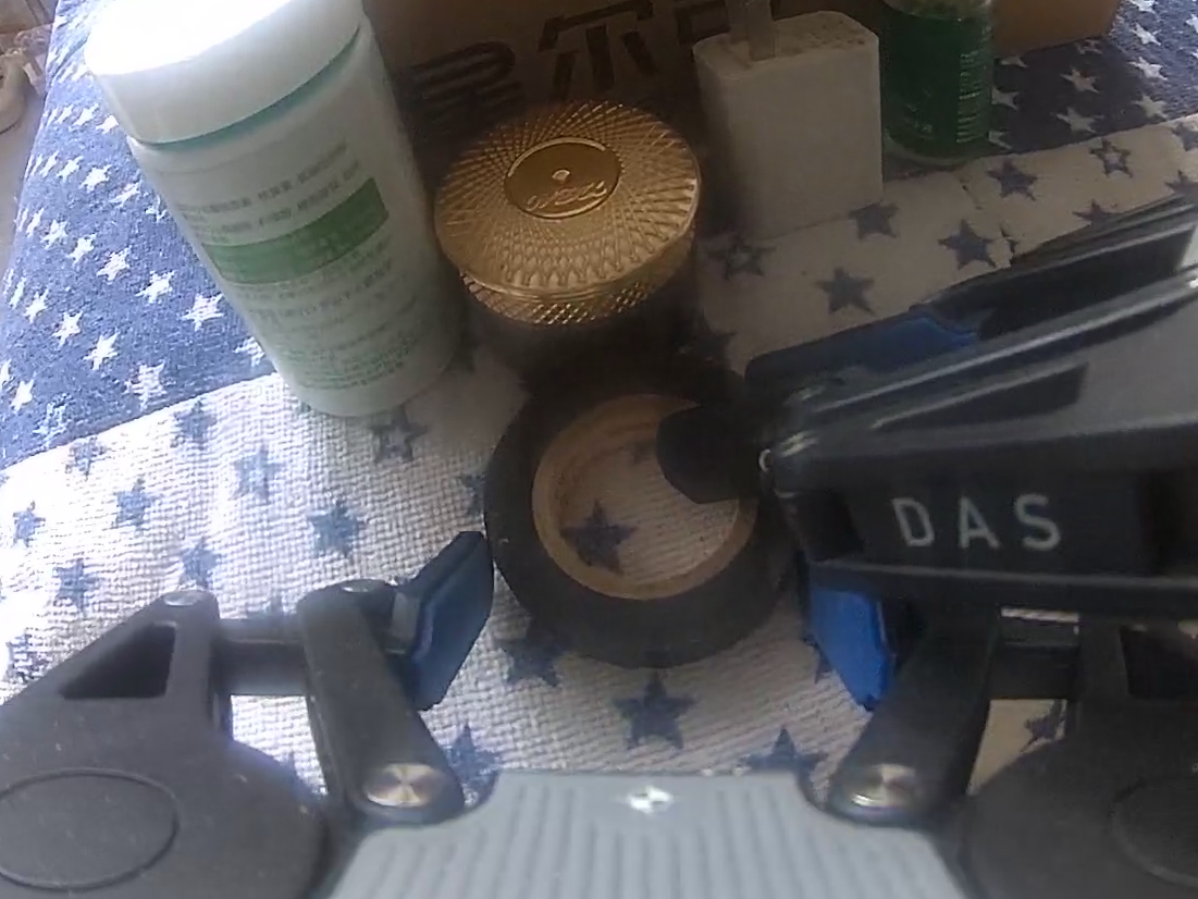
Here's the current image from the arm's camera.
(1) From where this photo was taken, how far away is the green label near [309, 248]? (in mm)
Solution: about 145 mm
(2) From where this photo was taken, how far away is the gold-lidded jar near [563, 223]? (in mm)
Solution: about 165 mm
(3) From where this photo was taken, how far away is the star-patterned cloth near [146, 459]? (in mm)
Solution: about 192 mm
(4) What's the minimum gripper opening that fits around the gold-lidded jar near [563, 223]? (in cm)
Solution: about 5.3 cm
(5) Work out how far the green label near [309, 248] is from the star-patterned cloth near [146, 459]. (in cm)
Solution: about 9.9 cm
